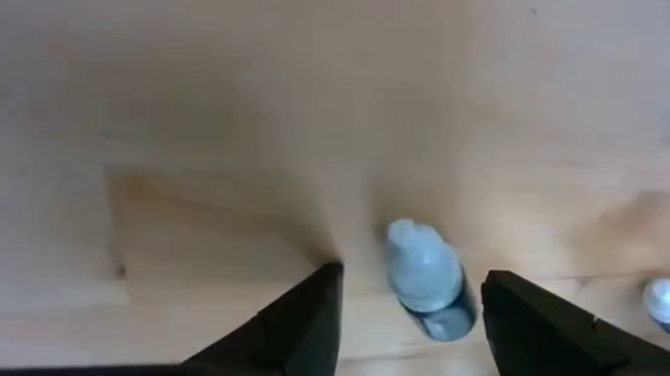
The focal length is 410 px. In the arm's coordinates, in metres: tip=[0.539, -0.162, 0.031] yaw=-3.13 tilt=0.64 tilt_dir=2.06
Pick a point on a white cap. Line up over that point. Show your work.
White cap: at (669, 301)
Where the gripper would land: (415, 282)
Offset right in the picture ≈ 0.099 m
Offset up in the picture ≈ -0.044 m
Picture right, in the arm's axes = (cos(yaw), sin(yaw)) = (cos(-3.13), sin(-3.13)) = (-1.000, -0.012)
Picture up, in the arm's axes = (-sin(yaw), cos(yaw)) = (0.012, -1.000)
Move = offset right · picture right + offset up · picture up = 0.099 · (-1.000, -0.012) + (-0.044) · (0.012, -1.000) = (-0.100, 0.043) m
Goal = tip + move = (0.539, -0.162) + (-0.100, 0.043) = (0.439, -0.119) m
Distance to move = √((-0.100)² + 0.043²) = 0.109 m
Lined up before moving (within 0.02 m)? 0.109 ≥ 0.02, so no
